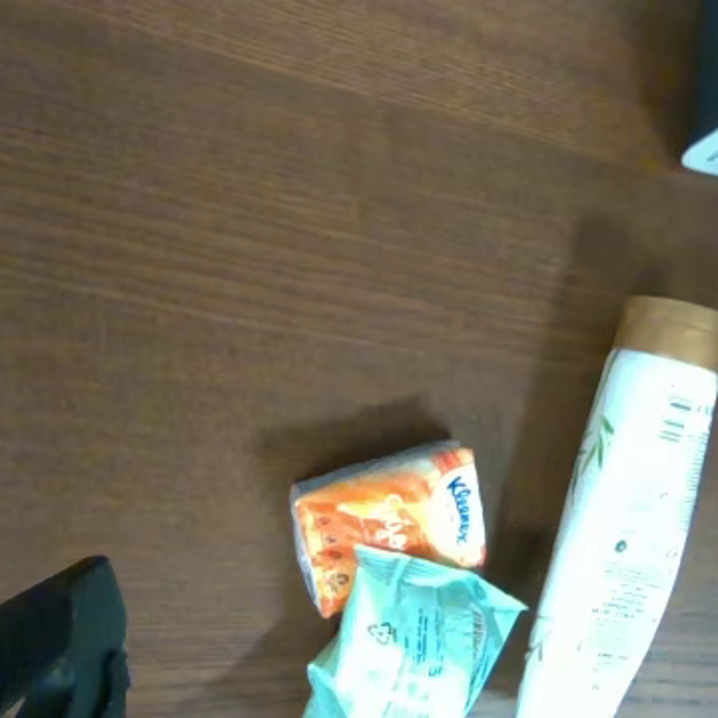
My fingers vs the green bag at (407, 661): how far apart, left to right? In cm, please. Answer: left: 1.4 cm
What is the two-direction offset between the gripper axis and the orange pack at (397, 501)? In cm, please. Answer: left: 1.8 cm / down: 9.1 cm
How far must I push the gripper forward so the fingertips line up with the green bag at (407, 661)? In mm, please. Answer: 101 mm
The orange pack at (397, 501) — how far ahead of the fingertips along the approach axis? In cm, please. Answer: 13.5 cm
